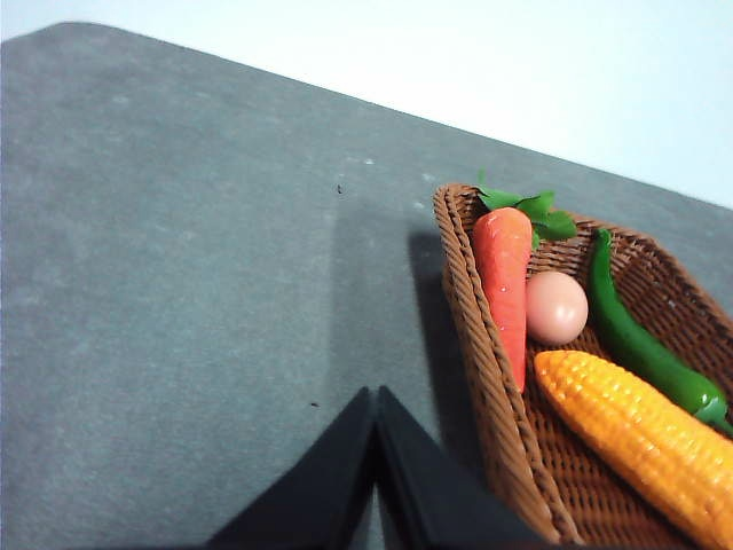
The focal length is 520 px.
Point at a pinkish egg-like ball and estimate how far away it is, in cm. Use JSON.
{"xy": [556, 297], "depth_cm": 33.2}
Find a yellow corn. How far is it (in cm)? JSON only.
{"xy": [676, 458], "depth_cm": 23.9}
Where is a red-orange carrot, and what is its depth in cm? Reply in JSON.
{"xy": [502, 232], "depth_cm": 35.2}
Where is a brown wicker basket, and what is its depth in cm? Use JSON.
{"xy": [543, 472], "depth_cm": 19.3}
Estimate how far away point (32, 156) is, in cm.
37.1
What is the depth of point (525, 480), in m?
0.190
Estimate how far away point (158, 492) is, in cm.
21.0
